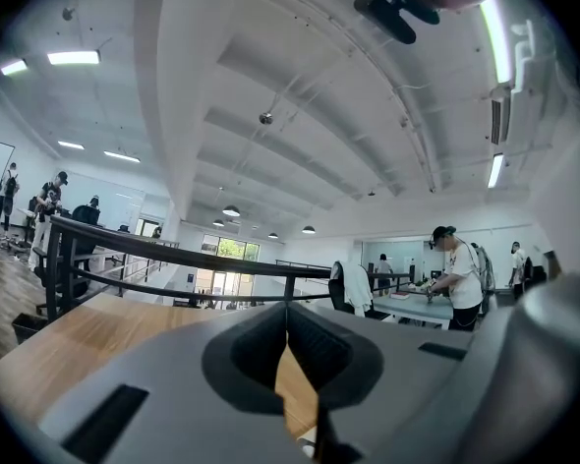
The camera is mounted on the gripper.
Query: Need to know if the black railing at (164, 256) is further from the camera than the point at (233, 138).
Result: Nope.
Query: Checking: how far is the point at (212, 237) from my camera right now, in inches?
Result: About 203.4 in.
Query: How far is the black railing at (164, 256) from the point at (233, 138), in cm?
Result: Looks like 320.4 cm.
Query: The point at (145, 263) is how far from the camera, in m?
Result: It's about 2.050 m away.
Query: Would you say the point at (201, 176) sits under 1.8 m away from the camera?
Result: Nope.
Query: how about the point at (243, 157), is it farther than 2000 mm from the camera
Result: Yep.
